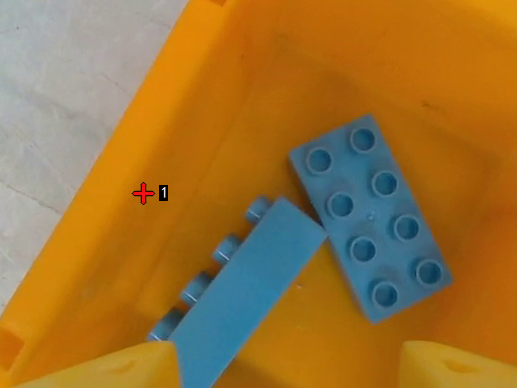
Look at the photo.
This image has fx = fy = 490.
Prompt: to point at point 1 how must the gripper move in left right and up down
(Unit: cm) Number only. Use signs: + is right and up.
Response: -3.4, 2.0

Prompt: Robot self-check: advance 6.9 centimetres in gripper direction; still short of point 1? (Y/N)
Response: N.

